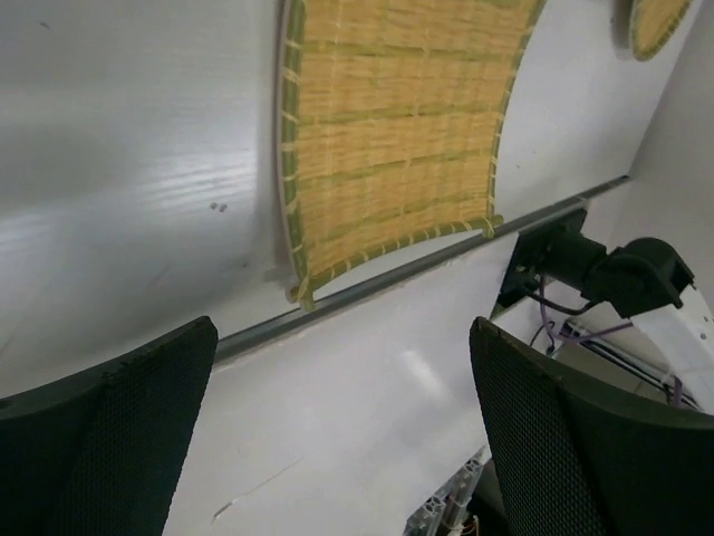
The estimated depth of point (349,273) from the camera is 0.315 meters.
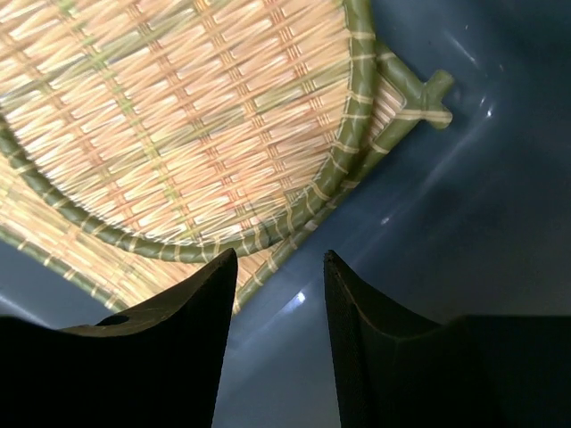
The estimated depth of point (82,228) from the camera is 0.189 meters.
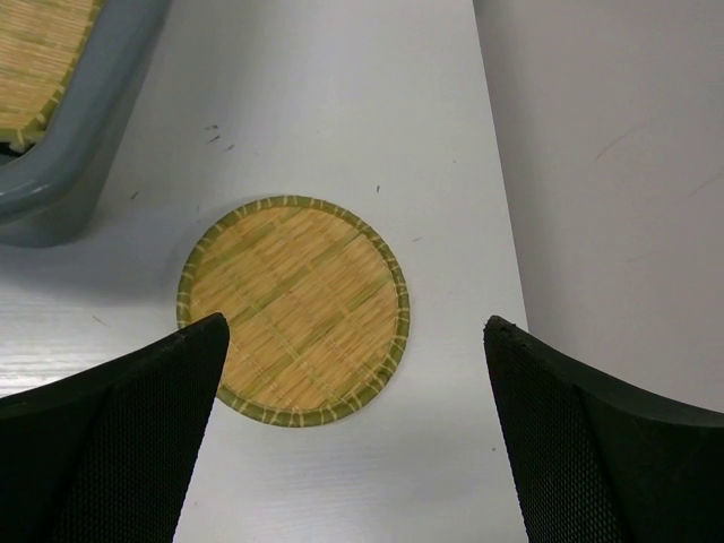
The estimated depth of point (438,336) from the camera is 0.392 meters.
